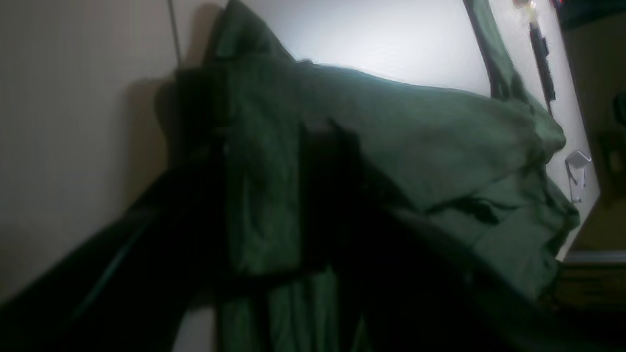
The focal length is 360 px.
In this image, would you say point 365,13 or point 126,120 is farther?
point 365,13

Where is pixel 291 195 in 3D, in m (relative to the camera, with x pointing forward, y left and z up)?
(0.145, 0.009, -0.008)

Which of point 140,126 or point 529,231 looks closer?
point 140,126

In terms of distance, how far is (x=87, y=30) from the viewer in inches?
4.66

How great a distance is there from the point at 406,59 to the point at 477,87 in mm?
152

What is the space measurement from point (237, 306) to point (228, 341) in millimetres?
13

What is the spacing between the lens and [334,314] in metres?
0.19

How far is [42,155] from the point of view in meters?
0.10

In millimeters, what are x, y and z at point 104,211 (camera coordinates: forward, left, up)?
(116, 70, -12)

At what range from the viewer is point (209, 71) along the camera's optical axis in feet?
0.44

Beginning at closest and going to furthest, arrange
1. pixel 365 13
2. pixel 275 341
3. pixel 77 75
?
pixel 77 75
pixel 275 341
pixel 365 13

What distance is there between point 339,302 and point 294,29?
0.15 meters

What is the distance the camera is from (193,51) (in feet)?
0.49

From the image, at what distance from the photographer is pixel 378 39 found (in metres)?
0.27

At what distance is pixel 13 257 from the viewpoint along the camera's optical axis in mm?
97

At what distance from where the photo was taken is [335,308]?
0.620ft

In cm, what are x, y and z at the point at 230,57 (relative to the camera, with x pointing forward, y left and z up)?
(14.3, 3.3, 4.8)

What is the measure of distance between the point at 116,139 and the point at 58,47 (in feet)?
0.11

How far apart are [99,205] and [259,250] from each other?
57 millimetres

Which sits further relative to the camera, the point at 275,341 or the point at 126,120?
the point at 275,341

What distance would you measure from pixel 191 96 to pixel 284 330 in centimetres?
10.8

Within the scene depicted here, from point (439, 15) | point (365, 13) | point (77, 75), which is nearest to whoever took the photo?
point (77, 75)

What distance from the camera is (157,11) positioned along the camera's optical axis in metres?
0.14
